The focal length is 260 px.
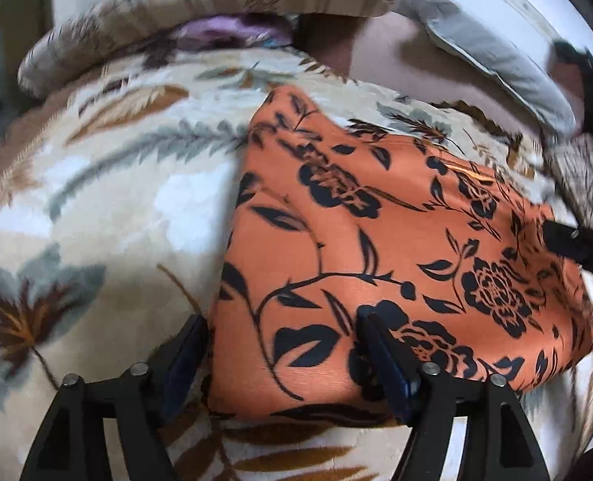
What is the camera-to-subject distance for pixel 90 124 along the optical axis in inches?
8.60

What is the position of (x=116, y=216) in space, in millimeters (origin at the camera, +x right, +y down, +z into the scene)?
(-127, -18, 148)

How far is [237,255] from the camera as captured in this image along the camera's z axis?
0.352ft

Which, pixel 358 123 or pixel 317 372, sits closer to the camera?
pixel 317 372

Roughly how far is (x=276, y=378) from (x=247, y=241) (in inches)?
2.38

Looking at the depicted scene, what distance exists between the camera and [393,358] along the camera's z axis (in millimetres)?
75

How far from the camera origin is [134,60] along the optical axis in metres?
0.31

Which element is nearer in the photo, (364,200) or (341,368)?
(341,368)

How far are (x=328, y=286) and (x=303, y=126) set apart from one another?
0.14m

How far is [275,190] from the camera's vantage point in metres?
0.13

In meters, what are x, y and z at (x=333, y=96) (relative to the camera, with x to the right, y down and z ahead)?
(0.058, -0.217, 0.336)

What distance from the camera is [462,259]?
155mm

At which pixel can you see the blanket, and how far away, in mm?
(96, 215), 145 mm

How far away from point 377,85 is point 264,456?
1.785ft

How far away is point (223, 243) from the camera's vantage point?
15.5 centimetres

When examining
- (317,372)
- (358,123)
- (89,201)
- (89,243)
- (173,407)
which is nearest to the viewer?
(173,407)

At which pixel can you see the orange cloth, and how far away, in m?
(387, 256), 0.142 m

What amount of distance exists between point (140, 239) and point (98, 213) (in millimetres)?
50

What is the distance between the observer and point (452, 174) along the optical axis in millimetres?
219
